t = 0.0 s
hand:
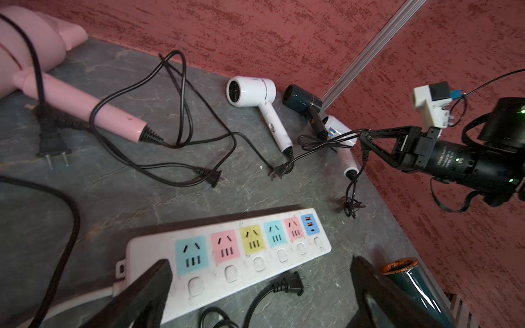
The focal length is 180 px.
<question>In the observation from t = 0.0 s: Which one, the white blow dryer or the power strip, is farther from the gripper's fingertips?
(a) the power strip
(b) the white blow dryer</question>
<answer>(b)</answer>
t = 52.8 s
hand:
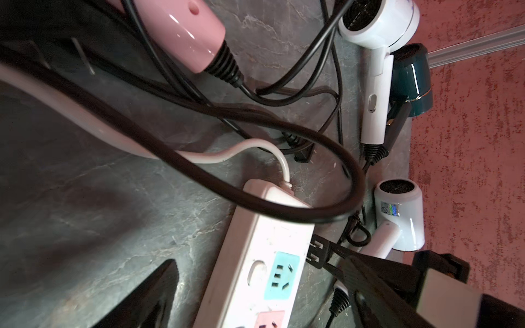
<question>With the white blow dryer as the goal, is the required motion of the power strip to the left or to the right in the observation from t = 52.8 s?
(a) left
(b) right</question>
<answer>(b)</answer>
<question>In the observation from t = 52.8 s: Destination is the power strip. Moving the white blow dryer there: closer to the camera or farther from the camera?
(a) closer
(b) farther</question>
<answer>(a)</answer>
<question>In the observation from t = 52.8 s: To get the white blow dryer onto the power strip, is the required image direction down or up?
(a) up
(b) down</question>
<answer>(b)</answer>
